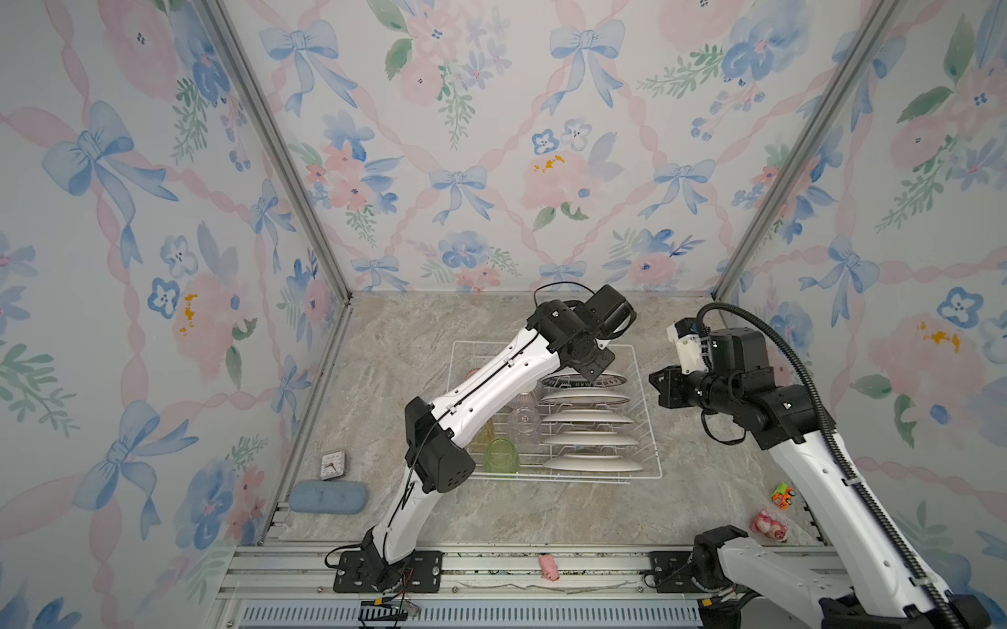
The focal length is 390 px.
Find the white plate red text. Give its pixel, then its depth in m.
(576, 415), 0.845 m
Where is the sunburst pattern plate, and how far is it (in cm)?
(586, 398), 94.0 cm
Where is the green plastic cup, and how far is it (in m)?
(501, 453), 0.798 m
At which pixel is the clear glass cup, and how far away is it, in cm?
(525, 423), 84.0 cm
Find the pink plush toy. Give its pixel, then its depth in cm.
(762, 522), 78.3 cm
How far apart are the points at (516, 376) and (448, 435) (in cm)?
11.4
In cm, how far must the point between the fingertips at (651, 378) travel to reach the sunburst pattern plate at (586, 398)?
22.9
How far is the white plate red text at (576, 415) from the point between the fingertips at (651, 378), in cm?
18.7
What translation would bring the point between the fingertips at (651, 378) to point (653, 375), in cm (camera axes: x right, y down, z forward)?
0.0, -0.7, -1.4
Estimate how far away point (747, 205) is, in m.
1.031
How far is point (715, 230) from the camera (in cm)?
109.0
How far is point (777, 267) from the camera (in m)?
1.026
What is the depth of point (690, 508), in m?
0.834
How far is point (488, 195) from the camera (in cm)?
101.6
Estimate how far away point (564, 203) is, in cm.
103.2
